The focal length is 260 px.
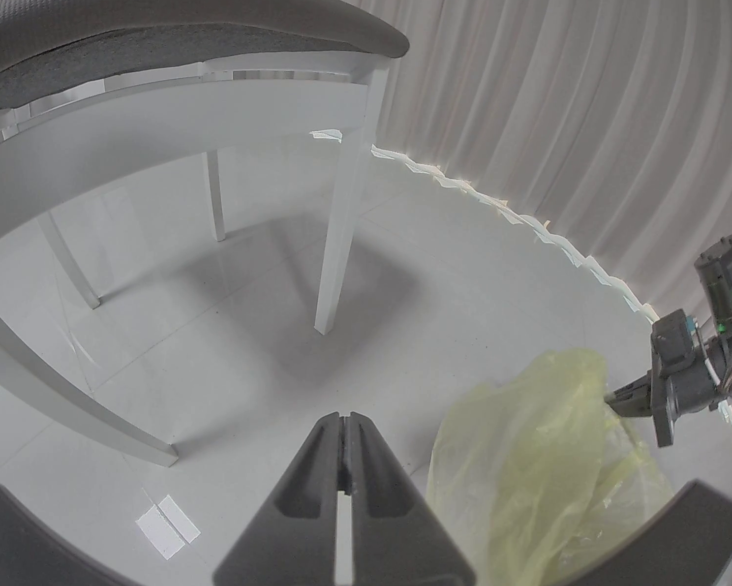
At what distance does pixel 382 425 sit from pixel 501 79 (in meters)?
1.36

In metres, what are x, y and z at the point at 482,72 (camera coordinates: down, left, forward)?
(-0.930, -0.528, 0.826)

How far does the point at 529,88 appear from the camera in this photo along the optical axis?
0.78 meters

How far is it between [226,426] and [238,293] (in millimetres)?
263

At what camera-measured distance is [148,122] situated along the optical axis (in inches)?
3.14

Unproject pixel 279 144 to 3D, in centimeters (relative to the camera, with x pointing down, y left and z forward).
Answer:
(-77.4, 43.6, 114.7)

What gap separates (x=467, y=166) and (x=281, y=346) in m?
1.20

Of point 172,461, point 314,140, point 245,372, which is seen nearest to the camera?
point 172,461

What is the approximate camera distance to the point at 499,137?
0.97 m

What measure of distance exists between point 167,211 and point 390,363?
2.450ft

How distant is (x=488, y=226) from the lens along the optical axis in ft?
3.19

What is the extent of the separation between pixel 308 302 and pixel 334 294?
0.14 meters

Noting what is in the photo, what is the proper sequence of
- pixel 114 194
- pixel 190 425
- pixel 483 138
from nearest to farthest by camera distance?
pixel 190 425 → pixel 114 194 → pixel 483 138

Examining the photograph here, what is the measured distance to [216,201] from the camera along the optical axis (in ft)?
1.61

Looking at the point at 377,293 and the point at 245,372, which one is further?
the point at 377,293

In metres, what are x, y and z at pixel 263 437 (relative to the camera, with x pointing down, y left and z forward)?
(0.211, 0.143, 0.320)

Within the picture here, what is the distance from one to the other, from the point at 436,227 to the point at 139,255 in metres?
0.88

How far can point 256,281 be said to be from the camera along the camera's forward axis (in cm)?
50.9

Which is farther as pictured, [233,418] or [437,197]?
[437,197]

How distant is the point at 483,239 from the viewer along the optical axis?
0.88 meters

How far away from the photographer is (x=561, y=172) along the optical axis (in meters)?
0.94

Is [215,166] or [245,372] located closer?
[245,372]

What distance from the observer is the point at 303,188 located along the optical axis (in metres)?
0.84
